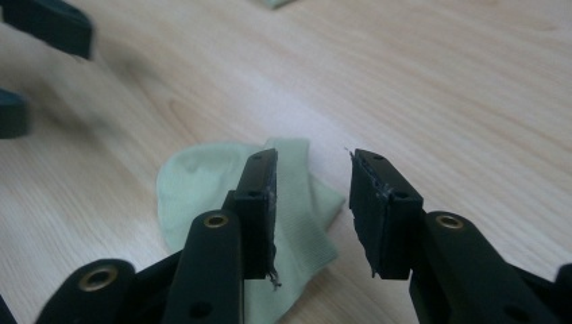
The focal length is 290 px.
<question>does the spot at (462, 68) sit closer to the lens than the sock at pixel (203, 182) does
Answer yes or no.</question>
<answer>No.</answer>
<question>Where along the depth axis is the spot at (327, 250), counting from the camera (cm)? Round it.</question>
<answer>Roughly 12 cm.</answer>
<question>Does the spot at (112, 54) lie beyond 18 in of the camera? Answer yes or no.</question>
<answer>No.</answer>
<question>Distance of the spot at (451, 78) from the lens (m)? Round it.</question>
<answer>0.19 m or so.</answer>
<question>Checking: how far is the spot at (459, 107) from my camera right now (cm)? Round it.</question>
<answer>Roughly 18 cm.</answer>
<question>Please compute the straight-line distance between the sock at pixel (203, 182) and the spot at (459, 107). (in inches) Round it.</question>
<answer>About 6 in apart.</answer>
